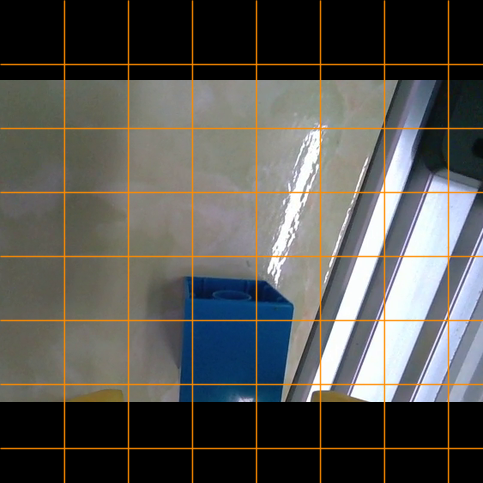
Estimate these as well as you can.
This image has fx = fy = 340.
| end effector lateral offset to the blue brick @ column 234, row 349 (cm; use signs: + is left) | -0.5 |
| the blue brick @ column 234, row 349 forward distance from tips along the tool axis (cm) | 0.9 |
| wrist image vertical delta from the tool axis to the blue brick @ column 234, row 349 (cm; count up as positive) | 0.6 |
